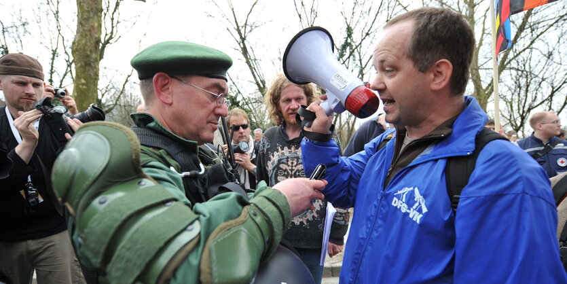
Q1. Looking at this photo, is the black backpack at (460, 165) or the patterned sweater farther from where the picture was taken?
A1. The patterned sweater

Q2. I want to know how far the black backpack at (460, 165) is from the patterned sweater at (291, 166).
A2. Roughly 3.0 ft

